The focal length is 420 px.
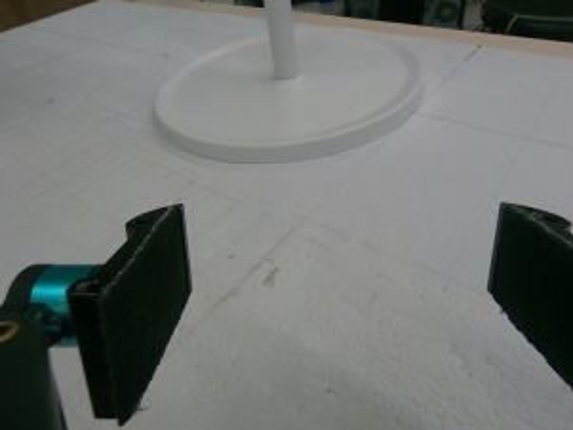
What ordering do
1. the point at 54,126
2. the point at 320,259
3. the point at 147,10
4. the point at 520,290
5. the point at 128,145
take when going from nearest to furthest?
the point at 520,290
the point at 320,259
the point at 128,145
the point at 54,126
the point at 147,10

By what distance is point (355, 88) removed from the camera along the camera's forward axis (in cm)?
28.7

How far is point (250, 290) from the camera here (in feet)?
0.59

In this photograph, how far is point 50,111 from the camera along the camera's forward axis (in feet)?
1.16

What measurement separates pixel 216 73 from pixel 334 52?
0.10m

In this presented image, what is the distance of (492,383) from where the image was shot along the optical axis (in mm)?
136

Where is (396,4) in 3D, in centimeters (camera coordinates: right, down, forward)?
(41.5, -78.9, 152.8)

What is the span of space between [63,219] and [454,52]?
32.0cm

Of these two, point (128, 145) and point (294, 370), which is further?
point (128, 145)

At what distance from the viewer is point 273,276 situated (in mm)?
184

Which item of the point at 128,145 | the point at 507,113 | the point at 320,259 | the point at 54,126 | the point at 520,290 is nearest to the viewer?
the point at 520,290

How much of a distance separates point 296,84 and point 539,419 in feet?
0.82

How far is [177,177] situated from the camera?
0.827ft

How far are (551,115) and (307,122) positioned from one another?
152 mm

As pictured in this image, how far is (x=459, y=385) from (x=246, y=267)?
0.10 metres

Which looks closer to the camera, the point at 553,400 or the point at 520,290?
the point at 520,290

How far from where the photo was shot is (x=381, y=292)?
17.0cm

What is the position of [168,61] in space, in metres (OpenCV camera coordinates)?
(-0.116, -0.151, 0.409)

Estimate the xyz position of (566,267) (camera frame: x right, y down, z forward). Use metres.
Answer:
(0.052, 0.010, 0.075)

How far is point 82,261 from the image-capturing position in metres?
0.21

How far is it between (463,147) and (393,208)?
70 mm

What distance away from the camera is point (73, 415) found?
0.467 ft

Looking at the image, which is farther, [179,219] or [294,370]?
[294,370]
